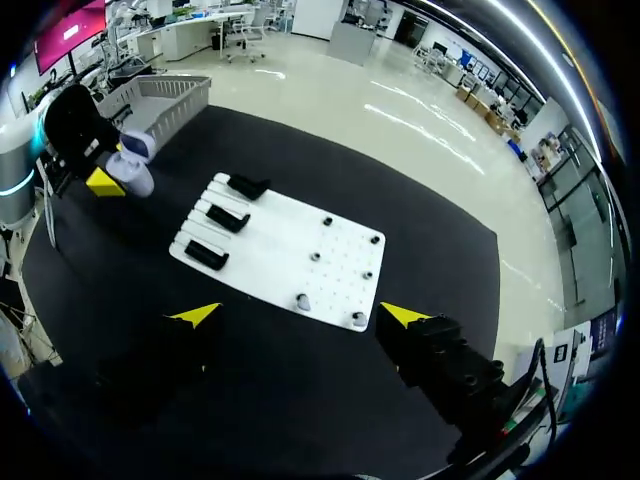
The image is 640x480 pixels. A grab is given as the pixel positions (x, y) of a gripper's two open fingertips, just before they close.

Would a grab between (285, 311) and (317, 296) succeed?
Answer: Yes

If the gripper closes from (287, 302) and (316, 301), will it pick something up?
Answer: Yes

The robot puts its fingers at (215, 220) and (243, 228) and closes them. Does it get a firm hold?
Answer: No

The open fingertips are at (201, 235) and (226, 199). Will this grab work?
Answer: Yes

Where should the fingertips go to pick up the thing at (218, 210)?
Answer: [[217, 234], [231, 210]]

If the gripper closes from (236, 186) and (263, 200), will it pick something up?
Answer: No

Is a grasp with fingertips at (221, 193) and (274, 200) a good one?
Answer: Yes

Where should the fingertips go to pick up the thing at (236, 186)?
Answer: [[224, 183], [272, 202]]

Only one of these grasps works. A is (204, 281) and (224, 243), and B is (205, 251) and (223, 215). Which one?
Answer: A

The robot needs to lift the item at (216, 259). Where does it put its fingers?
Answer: [[203, 274], [216, 245]]

